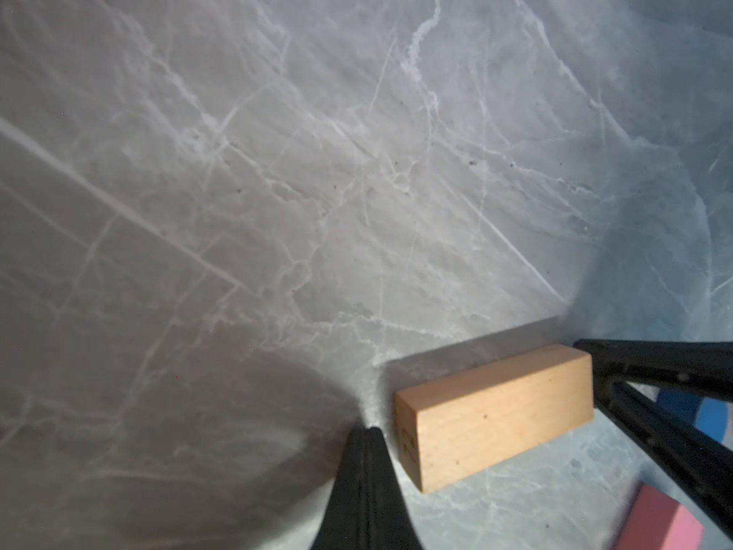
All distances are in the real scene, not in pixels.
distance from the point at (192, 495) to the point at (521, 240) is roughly 132 mm
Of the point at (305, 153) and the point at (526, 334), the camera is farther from the point at (526, 334).
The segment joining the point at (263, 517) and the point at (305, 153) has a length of 100 mm.
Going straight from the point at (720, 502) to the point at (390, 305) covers 116 mm.
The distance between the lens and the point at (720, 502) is 96 mm.
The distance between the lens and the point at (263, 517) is 90 mm.
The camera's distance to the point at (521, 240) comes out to 120 mm.
